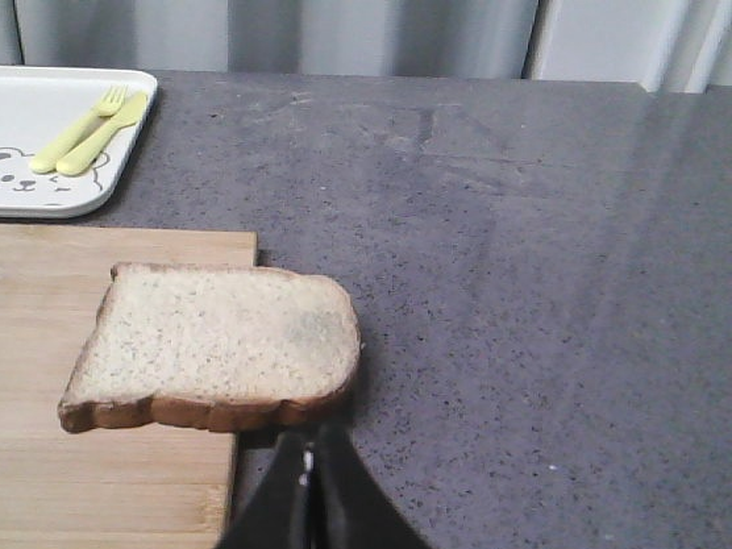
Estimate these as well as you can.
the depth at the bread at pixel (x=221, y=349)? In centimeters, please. 32.2 cm
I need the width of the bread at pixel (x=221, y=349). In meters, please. 0.136 m
